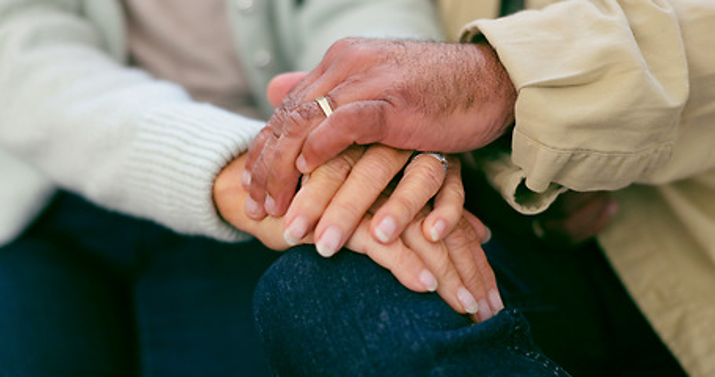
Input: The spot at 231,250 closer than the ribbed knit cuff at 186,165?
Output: No.
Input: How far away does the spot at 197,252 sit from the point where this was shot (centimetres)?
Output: Approximately 50.0 centimetres.
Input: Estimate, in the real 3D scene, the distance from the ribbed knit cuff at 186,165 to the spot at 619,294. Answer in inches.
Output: Somewhere around 12.1 inches.
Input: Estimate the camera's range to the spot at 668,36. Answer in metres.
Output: About 0.353 metres from the camera.
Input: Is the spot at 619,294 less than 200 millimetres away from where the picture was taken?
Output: No.
